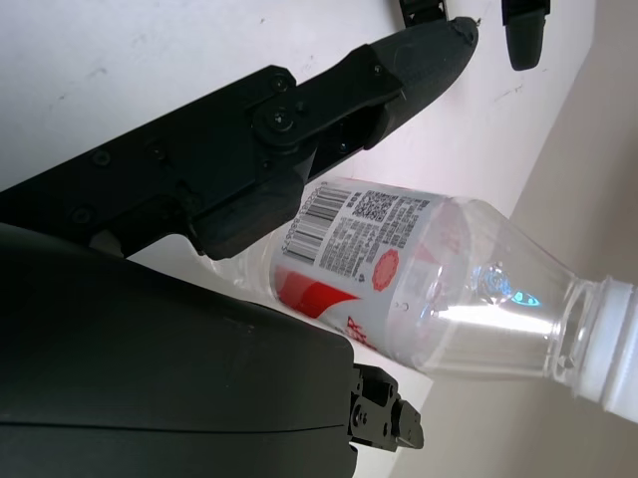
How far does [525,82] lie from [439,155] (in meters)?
0.24

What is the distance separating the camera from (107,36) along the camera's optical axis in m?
0.14

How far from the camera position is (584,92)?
0.70 metres

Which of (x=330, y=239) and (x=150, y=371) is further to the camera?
(x=330, y=239)

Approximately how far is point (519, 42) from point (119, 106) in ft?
0.78

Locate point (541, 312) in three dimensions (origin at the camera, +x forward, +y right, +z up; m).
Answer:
(0.110, 0.061, -0.020)

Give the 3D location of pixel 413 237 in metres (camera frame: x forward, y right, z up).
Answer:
(0.115, 0.025, 0.001)

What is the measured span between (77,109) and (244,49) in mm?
79

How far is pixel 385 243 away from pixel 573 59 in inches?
29.31

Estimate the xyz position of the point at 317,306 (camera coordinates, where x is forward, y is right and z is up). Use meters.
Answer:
(0.129, -0.003, -0.022)

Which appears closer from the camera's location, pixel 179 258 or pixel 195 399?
pixel 195 399

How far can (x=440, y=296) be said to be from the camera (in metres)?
0.11

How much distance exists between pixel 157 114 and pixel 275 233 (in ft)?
0.24

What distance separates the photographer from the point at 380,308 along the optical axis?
0.374 ft

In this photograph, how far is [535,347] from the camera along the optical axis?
0.364ft

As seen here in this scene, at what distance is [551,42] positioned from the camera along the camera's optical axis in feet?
1.78

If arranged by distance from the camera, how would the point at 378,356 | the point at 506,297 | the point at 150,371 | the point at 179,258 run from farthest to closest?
the point at 378,356 → the point at 179,258 → the point at 506,297 → the point at 150,371

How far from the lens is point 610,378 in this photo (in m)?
0.10

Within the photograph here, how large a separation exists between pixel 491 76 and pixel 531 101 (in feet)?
0.57

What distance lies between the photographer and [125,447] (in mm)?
52

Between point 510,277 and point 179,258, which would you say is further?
point 179,258

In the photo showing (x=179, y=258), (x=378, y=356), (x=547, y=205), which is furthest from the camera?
(x=547, y=205)

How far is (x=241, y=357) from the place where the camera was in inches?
2.70
